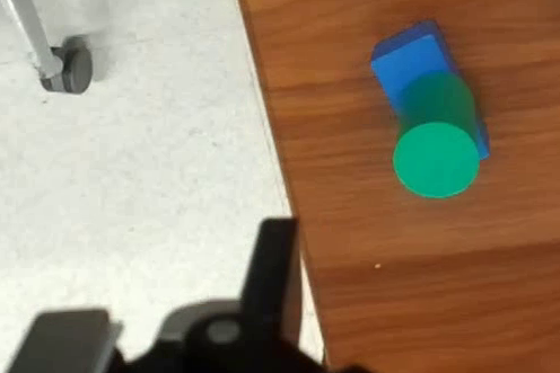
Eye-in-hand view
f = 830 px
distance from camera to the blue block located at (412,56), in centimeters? 33.6cm
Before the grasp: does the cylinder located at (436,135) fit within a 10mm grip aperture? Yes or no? no
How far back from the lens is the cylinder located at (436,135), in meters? 0.280m
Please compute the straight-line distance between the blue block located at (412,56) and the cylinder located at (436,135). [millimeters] 65mm
